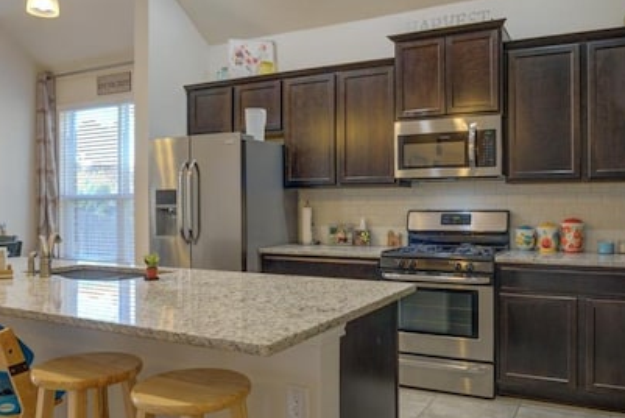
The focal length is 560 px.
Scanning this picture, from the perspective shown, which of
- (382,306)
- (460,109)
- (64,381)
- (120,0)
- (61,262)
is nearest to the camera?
(64,381)

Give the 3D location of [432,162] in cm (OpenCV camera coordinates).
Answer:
(87, -34, 402)

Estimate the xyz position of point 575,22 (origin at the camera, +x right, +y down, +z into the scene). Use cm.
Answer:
(187, -132, 390)

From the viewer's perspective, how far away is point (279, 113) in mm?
4732

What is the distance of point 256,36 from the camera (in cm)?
512

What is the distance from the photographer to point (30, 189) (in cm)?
649

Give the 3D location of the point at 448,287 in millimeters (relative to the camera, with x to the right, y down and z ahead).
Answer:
(900, 520, 3673)

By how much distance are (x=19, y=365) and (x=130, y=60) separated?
485 cm

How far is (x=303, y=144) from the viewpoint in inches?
183

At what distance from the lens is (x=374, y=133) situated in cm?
435

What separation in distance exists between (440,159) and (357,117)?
79 cm

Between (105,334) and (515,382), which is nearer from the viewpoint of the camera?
(105,334)

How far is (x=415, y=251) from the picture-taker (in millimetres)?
3864

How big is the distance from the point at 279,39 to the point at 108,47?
217 centimetres

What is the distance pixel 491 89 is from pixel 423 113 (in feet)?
1.66

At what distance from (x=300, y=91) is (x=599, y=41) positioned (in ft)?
7.35

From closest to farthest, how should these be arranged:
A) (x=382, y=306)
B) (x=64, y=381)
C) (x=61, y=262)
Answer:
(x=64, y=381), (x=382, y=306), (x=61, y=262)

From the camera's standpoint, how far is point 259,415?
1921 millimetres

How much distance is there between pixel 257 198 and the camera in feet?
14.4

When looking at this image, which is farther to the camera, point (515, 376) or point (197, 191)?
point (197, 191)

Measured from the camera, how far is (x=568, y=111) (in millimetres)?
3617

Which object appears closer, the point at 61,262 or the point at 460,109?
the point at 61,262

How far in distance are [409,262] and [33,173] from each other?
4.80 m
